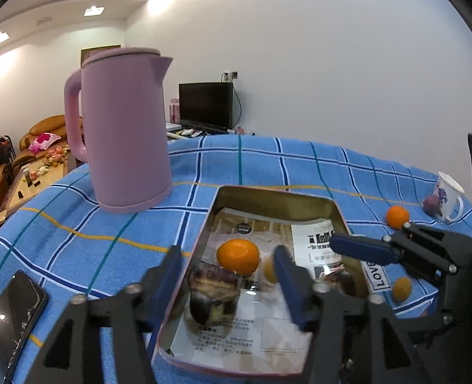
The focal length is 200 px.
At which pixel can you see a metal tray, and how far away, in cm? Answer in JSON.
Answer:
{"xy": [266, 195], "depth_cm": 24.2}

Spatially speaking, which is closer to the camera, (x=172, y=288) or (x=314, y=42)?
(x=172, y=288)

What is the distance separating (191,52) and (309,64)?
1376 mm

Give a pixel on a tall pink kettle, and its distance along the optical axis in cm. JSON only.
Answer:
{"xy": [122, 130], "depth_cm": 20.7}

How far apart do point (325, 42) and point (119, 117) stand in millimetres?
1482

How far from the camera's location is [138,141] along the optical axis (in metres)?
0.226

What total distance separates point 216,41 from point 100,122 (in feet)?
6.443

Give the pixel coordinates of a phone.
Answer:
(9, 321)

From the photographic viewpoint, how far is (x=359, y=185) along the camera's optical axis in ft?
1.140

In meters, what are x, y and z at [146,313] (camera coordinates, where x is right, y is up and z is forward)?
(-0.035, -0.047, 0.060)

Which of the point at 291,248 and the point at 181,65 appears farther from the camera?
the point at 181,65

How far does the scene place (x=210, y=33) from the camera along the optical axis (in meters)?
1.546

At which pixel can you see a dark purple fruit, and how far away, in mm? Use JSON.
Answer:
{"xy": [213, 297], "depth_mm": 115}

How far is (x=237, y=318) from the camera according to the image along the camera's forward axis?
0.140m

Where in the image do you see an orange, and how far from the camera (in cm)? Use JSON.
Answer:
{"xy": [237, 260], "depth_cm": 16.4}

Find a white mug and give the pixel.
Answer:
(448, 197)

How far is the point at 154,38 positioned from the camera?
2.114 m

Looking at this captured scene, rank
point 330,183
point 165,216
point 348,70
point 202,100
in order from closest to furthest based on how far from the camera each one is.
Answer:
1. point 165,216
2. point 330,183
3. point 348,70
4. point 202,100

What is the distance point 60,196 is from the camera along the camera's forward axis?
0.739 ft

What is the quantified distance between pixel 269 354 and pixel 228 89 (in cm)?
177.2

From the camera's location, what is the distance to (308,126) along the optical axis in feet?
4.513

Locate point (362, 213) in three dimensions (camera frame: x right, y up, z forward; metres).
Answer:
(0.214, -0.033, 0.284)

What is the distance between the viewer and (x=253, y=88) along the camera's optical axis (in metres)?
1.545
